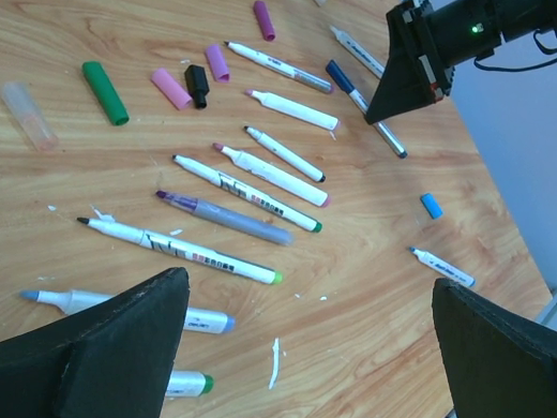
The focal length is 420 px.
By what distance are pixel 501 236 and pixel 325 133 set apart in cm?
35.0

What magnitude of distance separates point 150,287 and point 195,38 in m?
0.29

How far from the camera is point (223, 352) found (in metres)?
0.26

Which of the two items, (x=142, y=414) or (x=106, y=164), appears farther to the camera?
(x=106, y=164)

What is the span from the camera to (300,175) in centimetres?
37.2

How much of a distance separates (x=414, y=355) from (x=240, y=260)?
19.2 centimetres

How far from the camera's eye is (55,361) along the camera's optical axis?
0.08 m

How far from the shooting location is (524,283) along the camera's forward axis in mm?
577

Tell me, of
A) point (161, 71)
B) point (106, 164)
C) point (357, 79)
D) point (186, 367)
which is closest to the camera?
point (186, 367)

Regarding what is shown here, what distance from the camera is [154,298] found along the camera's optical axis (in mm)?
122

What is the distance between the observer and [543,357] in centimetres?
7.4

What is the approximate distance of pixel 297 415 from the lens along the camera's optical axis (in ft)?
0.87

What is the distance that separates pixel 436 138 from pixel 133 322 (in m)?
0.57

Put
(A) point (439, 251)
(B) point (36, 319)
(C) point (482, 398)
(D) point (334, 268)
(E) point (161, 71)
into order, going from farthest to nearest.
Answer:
(A) point (439, 251) > (D) point (334, 268) > (E) point (161, 71) > (B) point (36, 319) > (C) point (482, 398)

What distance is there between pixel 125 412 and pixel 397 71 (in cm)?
41.9

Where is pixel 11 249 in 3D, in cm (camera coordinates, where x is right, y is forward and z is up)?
(-13.1, 21.4, -2.0)

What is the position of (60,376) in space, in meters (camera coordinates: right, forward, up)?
(-0.040, 0.078, -0.031)

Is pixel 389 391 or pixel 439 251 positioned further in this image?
pixel 439 251

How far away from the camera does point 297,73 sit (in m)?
0.43

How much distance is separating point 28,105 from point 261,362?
203mm

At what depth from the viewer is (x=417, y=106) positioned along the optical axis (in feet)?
1.47

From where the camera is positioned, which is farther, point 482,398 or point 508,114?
point 508,114

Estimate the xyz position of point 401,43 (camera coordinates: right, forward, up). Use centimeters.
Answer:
(12.2, 41.6, 16.5)
